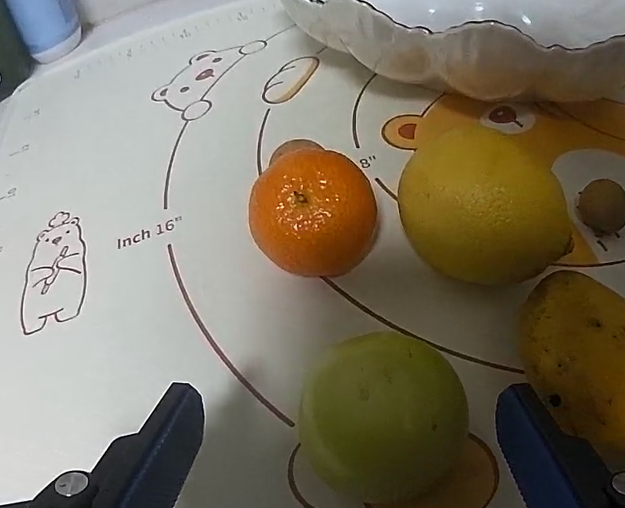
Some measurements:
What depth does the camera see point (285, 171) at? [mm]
It's 165 millimetres away.
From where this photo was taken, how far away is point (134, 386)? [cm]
Somewhere near 16.8 centimetres.
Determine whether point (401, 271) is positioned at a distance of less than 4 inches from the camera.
Nope.
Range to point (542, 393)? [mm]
The camera is 125 millimetres from point (542, 393).
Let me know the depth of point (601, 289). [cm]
Around 13.2 centimetres.
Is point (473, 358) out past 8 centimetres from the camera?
Yep.
